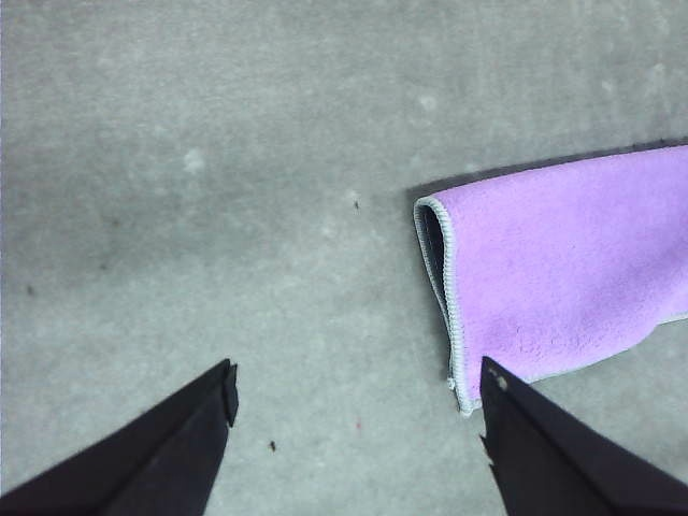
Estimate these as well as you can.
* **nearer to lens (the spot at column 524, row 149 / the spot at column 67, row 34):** the spot at column 67, row 34
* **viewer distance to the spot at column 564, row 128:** 30.0 centimeters
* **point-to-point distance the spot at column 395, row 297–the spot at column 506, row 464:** 15.6 centimeters
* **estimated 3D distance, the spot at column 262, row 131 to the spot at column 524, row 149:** 15.4 centimeters
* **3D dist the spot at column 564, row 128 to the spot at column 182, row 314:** 24.4 centimeters
